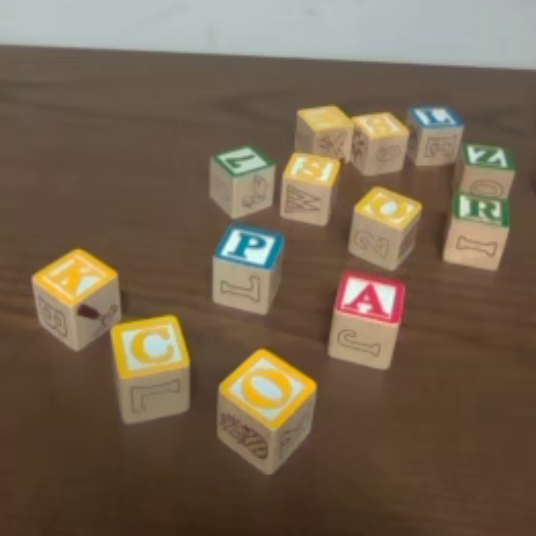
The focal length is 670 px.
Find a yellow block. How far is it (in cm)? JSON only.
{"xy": [76, 275], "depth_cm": 31.7}
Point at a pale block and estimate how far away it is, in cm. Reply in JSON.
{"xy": [154, 361], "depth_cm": 27.4}
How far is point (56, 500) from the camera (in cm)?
25.4
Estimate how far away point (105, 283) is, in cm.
31.3
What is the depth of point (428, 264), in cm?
37.3
